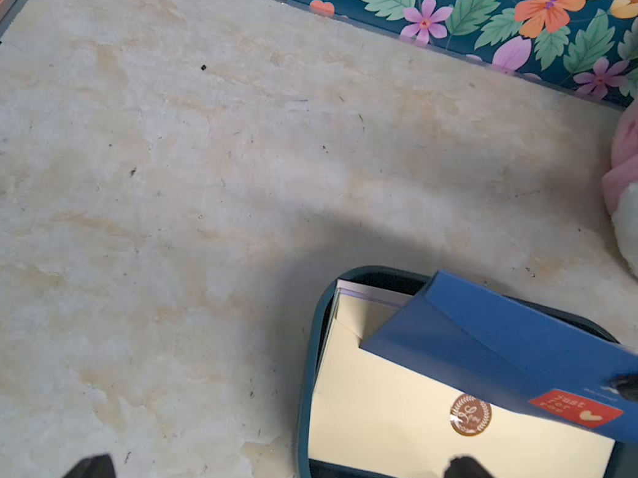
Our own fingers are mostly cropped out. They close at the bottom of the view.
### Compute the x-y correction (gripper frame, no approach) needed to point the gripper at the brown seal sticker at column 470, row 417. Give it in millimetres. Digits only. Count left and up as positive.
(-124, -135)

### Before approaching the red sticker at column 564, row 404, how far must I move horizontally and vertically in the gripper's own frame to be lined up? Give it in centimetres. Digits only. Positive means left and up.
(-14.6, -7.9)

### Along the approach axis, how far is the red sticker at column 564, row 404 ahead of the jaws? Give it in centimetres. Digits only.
9.4

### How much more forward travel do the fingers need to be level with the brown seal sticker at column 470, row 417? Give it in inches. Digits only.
5.3

